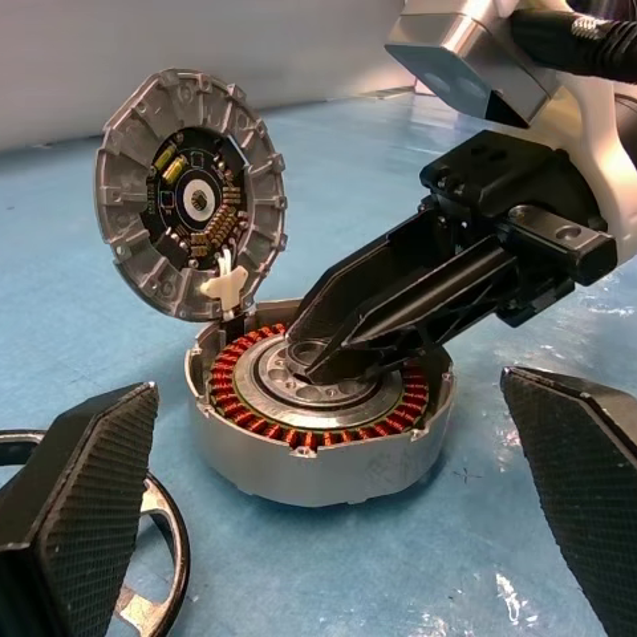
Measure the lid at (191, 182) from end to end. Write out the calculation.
True size ≈ 9.0 cm
Edges: (191, 70), (191, 320)
Size in pixels = 320 − 70 = 250 px
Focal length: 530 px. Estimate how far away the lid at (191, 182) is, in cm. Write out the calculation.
Distance from the camera = focal length × true size ÷ size in pixels = 530 × 9.0 ÷ 250 = 19.1 cm
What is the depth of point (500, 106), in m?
0.147
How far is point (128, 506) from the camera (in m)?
0.088
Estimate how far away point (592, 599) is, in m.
0.077
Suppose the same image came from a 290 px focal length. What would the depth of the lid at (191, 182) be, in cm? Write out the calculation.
Distance from the camera = focal length × true size ÷ size in pixels = 290 × 9.0 ÷ 250 = 10.4 cm
